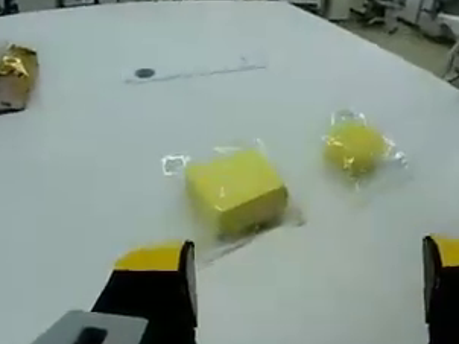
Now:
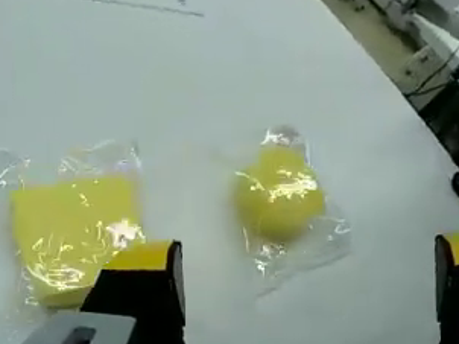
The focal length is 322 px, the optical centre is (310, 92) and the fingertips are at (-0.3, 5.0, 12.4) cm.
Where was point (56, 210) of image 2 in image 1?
[220, 173]
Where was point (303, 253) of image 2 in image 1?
[380, 181]
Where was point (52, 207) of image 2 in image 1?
[216, 172]
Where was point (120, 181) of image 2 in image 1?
[255, 151]
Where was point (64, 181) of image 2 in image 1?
[216, 158]
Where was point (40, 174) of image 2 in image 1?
[199, 159]
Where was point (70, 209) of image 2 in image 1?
[228, 170]
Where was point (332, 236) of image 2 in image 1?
[398, 168]
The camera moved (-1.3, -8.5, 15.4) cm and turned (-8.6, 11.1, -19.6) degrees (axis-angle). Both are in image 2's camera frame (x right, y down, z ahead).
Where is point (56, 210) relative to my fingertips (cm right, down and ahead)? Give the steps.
Same point in image 1: (220, 173)
Lens distortion: too large to triangulate
Estimated depth ≈ 13.8 cm
Right of the camera ≈ -15.1 cm
Down from the camera ≈ 7.0 cm
Offset = (right, down, depth) - fingertips = (-15.1, 7.0, 13.8) - (-0.3, 5.0, 12.4) = (-14.8, 2.0, 1.4) cm
Between the fingers? no
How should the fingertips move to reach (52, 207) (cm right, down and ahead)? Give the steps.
Same point in image 1: (216, 172)
Lens distortion: too large to triangulate
Estimated depth ≈ 13.8 cm
Right of the camera ≈ -15.5 cm
Down from the camera ≈ 6.9 cm
Offset = (right, down, depth) - fingertips = (-15.5, 6.9, 13.8) - (-0.3, 5.0, 12.4) = (-15.2, 1.9, 1.4) cm
Between the fingers? no
